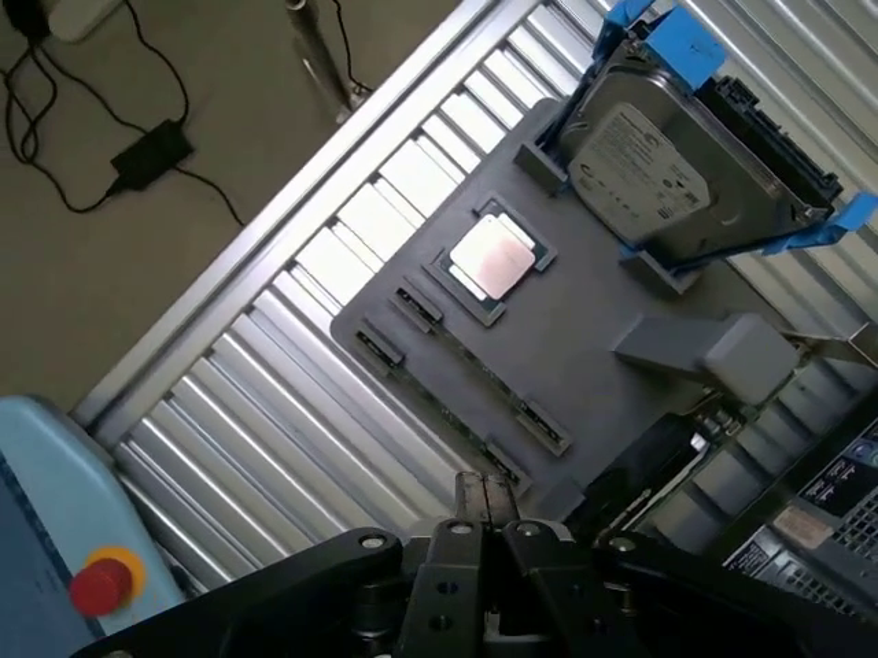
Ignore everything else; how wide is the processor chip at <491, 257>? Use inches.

1.9 inches

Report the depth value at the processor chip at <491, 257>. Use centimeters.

33.0 centimeters

